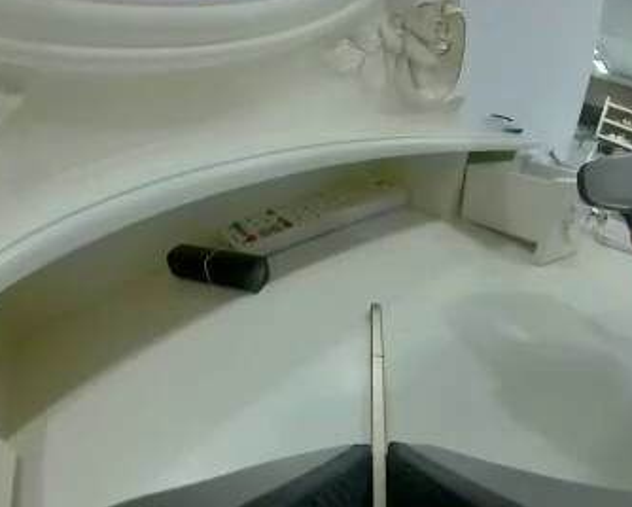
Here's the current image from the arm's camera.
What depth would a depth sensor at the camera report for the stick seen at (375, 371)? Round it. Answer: 0.13 m
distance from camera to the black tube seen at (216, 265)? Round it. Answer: 0.20 m
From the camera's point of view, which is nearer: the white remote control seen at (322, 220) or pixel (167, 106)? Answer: pixel (167, 106)
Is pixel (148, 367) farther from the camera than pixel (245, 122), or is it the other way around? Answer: pixel (245, 122)
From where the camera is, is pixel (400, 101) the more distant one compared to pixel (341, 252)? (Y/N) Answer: Y
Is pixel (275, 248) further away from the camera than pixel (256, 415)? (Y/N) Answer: Y
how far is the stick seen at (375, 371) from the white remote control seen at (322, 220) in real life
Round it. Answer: 0.15 m
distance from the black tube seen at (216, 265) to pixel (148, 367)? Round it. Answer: 0.08 m
